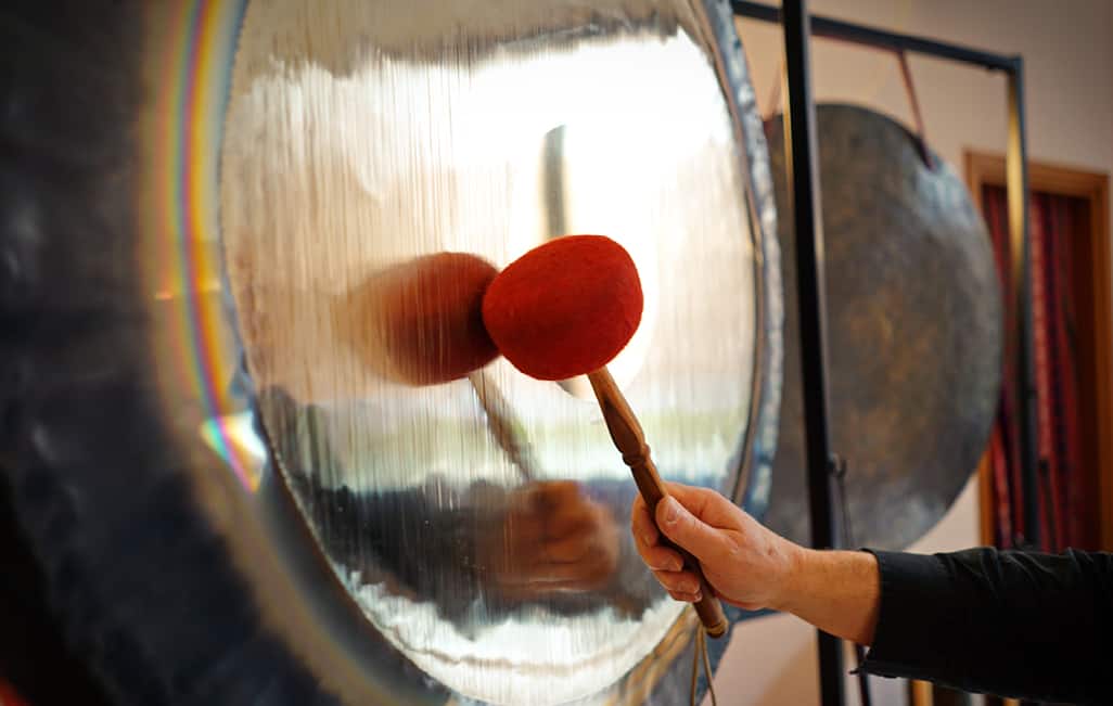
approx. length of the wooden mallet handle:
19.5 cm
